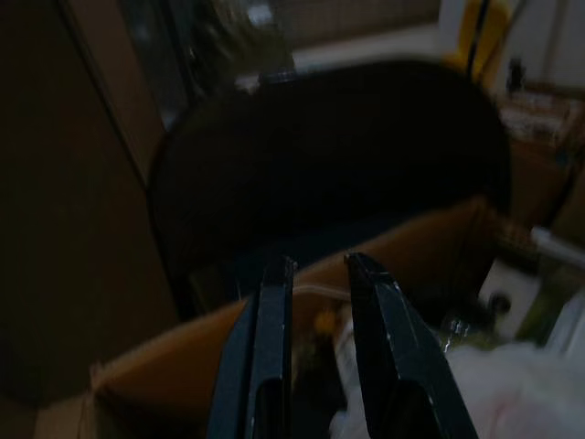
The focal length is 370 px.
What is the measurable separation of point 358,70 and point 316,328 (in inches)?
10.67

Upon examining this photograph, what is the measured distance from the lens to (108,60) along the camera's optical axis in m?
0.447

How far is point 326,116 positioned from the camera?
15.36 inches

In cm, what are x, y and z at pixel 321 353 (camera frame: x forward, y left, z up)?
(38.0, -2.4, -13.8)

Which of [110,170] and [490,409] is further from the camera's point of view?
[110,170]

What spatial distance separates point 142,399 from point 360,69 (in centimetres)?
38.3

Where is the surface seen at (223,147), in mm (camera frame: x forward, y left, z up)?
(382, 75, 71)

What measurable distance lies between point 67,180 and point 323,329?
1.343 ft

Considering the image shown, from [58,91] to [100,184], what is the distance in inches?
5.38

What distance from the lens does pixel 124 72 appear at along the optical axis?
46.0 centimetres

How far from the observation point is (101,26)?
0.424 m

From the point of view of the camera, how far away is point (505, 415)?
19.5cm

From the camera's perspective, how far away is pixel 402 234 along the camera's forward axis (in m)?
0.405

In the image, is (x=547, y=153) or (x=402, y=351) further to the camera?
(x=547, y=153)

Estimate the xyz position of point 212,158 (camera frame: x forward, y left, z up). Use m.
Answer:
(0.383, 0.087, 0.060)

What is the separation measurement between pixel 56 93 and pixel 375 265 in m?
0.497

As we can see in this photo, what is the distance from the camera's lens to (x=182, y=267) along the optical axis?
408 millimetres

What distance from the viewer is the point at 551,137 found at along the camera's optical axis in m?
0.913

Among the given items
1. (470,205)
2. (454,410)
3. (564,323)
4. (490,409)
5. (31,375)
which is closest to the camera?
(454,410)

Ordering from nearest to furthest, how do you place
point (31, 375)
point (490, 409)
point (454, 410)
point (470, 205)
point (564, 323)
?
1. point (454, 410)
2. point (490, 409)
3. point (564, 323)
4. point (470, 205)
5. point (31, 375)

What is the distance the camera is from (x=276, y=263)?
3.79 inches

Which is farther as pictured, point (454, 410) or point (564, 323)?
point (564, 323)
